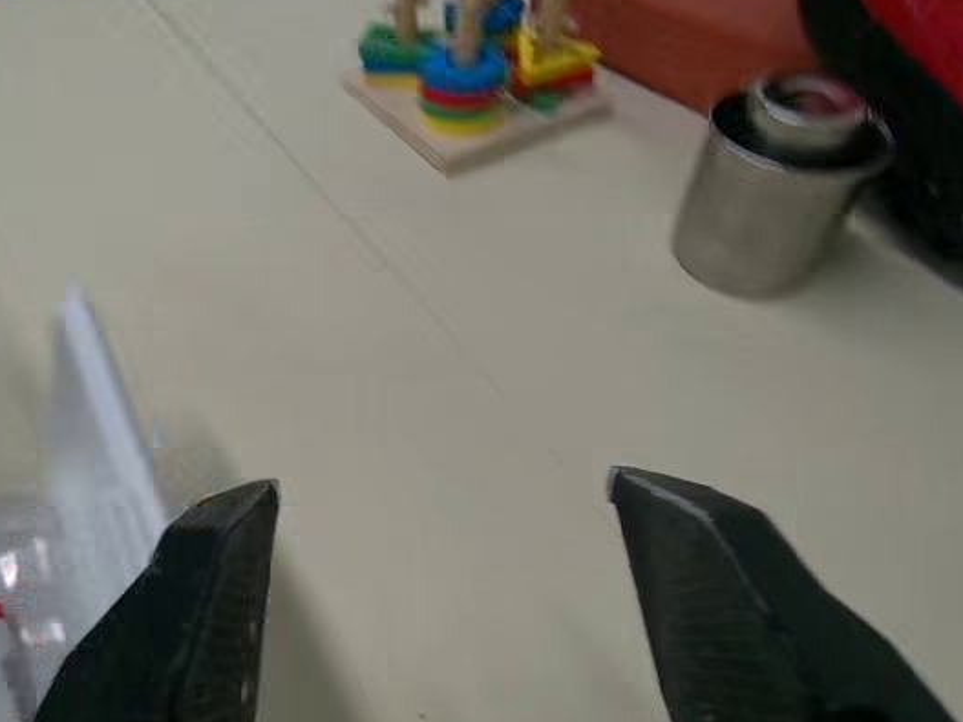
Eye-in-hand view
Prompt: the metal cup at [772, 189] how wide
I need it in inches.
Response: About 2.8 in, judging by the image.

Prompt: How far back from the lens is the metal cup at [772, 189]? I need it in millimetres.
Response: Roughly 309 mm from the viewpoint.

